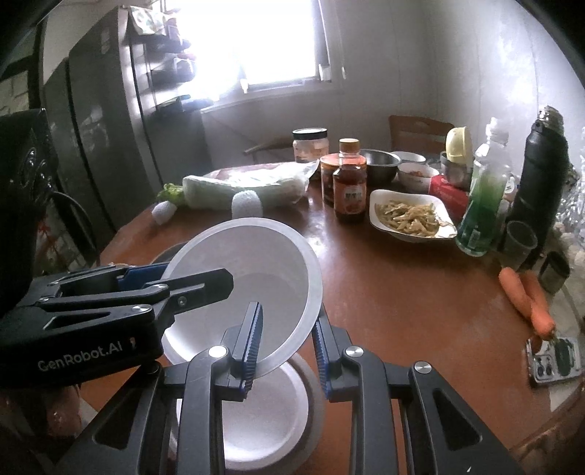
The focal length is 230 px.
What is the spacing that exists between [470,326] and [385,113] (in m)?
1.348

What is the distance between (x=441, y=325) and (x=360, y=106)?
52.51 inches

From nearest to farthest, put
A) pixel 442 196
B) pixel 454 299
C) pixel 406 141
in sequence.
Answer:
pixel 454 299
pixel 442 196
pixel 406 141

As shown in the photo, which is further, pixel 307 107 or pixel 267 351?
pixel 307 107

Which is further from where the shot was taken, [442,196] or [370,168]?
[370,168]

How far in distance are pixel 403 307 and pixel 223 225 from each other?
0.235m

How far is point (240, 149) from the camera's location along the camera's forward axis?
1.372 m

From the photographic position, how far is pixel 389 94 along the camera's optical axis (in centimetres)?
102.4

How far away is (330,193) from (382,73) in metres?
1.156

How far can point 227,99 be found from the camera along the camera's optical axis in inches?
46.94

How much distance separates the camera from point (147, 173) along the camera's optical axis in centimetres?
84.9

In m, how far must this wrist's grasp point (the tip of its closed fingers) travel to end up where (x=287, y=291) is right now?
0.033

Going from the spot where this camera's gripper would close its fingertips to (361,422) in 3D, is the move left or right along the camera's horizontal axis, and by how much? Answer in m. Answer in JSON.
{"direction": "right", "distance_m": 0.019}

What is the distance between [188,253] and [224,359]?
9.5 cm

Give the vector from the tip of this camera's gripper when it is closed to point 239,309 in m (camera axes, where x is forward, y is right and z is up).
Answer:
(0.035, -0.038, -0.008)

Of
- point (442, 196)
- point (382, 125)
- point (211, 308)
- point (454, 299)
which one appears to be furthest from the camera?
point (382, 125)

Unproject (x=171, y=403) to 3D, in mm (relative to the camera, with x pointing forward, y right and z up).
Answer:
(63, -45, -59)

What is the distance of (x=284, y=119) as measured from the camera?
123.3cm

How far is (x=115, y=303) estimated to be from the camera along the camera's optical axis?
69 mm

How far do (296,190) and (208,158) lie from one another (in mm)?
1201

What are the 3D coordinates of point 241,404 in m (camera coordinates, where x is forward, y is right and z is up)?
(0.181, -0.046, -0.151)

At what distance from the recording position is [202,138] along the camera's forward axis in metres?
1.270

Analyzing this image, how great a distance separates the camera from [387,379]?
6.5 centimetres

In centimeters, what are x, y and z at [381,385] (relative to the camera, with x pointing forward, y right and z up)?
(6.0, 3.1, -4.4)

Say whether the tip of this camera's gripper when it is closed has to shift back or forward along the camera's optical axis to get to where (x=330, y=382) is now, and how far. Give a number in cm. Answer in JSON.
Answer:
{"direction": "back", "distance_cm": 6.0}

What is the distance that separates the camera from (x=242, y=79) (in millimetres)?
1112
